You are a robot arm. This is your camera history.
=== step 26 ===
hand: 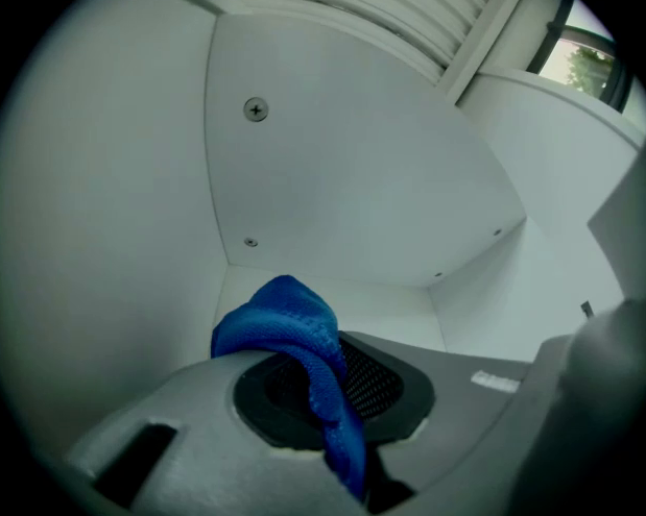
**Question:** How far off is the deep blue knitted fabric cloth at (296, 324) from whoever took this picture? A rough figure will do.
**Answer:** 8 centimeters

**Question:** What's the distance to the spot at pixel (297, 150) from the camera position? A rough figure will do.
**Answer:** 9 centimeters

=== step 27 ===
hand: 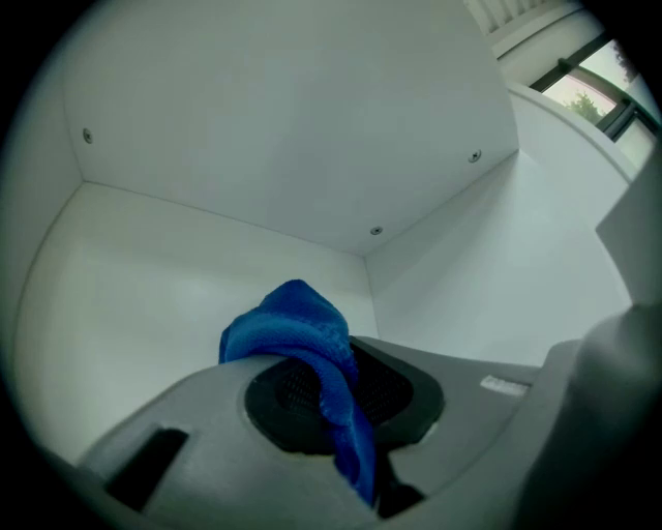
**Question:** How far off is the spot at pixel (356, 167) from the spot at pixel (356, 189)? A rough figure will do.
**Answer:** 2 centimeters

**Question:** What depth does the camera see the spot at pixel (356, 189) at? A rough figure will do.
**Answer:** 13 centimeters

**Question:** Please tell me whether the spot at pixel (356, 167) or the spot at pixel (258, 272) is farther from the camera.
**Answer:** the spot at pixel (258, 272)

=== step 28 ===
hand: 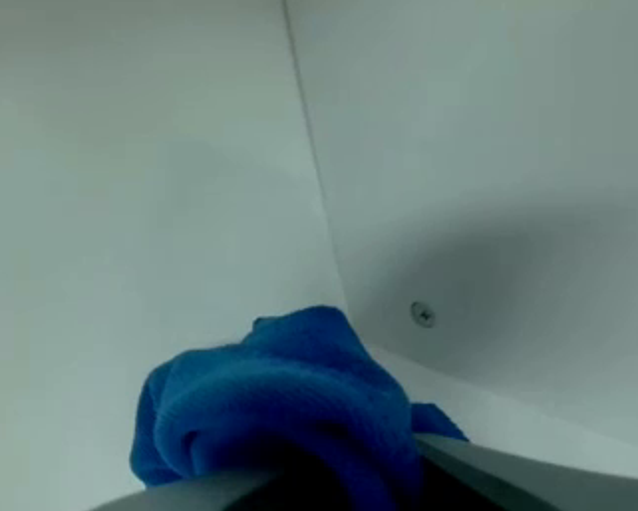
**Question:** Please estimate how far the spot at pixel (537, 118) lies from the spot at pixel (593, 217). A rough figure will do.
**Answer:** 4 centimeters

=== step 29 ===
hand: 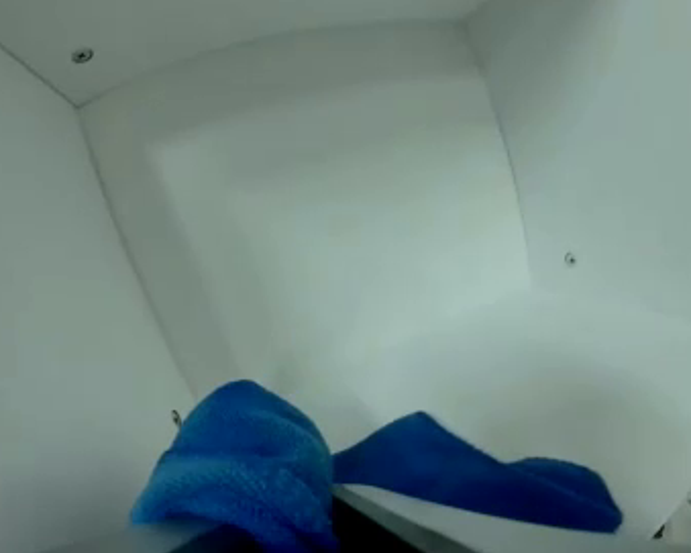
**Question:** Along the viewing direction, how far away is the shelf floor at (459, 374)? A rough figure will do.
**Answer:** 24 centimeters

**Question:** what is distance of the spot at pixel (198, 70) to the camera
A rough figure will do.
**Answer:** 23 centimeters

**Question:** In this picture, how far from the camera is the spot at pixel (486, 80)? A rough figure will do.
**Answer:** 31 centimeters

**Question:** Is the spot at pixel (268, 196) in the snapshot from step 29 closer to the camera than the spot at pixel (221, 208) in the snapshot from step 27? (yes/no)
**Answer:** no

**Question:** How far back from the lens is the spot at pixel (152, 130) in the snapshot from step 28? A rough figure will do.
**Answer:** 11 centimeters

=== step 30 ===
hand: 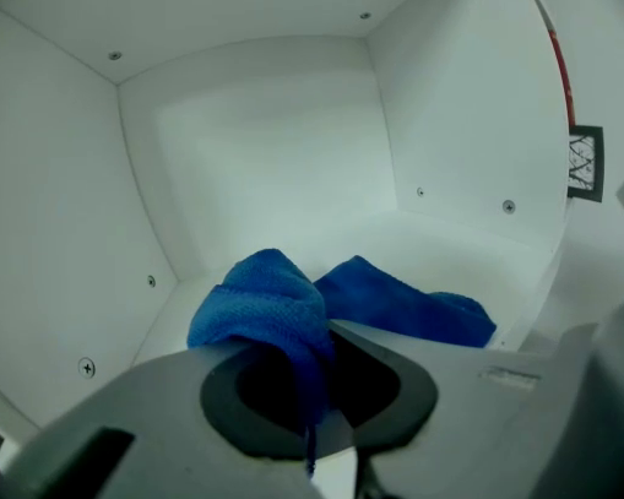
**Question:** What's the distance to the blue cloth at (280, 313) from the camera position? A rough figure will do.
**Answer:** 9 centimeters

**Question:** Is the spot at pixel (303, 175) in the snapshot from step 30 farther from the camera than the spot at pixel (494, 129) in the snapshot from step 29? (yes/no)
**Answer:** no

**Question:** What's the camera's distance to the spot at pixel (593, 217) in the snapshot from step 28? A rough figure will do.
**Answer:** 7 centimeters

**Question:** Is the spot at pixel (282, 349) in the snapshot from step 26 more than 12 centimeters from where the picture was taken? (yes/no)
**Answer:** no

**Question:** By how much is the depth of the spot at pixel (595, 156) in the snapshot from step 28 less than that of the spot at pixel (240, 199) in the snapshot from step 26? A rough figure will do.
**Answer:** 5 centimeters

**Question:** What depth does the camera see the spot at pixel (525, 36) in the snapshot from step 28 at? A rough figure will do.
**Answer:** 7 centimeters

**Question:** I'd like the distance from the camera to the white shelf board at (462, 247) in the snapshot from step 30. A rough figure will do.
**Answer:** 18 centimeters

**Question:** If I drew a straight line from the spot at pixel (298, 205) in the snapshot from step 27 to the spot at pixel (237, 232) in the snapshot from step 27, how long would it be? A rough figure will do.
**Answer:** 7 centimeters

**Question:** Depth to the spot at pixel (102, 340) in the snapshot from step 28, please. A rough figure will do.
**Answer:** 11 centimeters

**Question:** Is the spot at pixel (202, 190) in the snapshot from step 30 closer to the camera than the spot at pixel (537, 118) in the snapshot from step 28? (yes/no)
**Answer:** no

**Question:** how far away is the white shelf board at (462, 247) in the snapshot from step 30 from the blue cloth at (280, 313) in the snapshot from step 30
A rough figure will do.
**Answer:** 21 centimeters

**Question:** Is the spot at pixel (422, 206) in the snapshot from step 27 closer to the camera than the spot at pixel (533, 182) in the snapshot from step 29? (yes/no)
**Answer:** yes

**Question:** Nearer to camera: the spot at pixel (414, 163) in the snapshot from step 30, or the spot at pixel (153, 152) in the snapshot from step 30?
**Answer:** the spot at pixel (153, 152) in the snapshot from step 30

